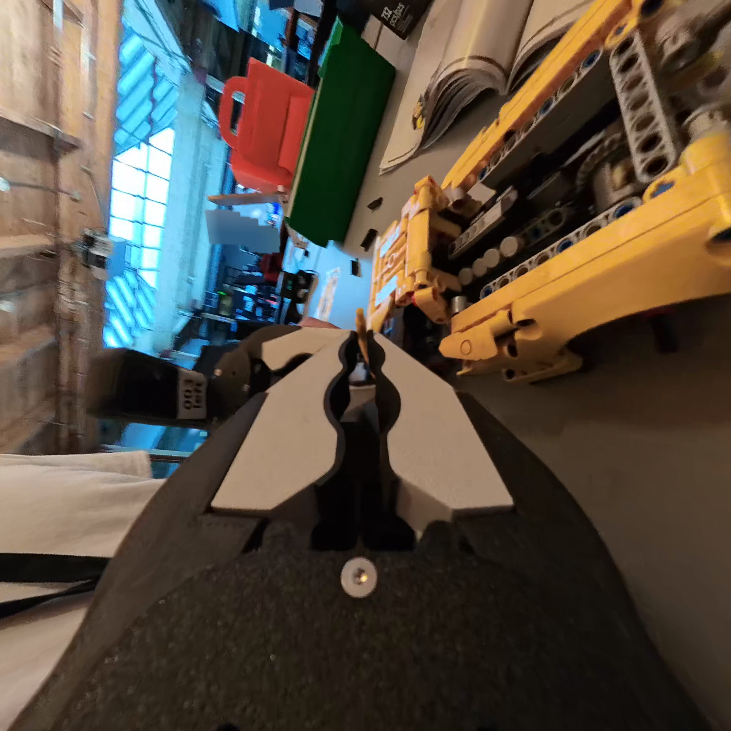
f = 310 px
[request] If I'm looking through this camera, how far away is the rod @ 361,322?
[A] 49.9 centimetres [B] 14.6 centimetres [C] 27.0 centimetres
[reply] B
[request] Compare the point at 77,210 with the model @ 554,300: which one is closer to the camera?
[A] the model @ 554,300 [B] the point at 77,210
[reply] A
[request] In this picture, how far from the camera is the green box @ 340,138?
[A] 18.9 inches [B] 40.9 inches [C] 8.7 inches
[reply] A
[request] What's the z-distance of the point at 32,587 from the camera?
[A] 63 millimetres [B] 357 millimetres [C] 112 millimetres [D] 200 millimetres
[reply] D
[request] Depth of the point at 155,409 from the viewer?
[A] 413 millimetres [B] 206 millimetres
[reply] B
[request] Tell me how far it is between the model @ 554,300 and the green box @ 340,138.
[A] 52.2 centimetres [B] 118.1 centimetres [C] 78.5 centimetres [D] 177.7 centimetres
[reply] A
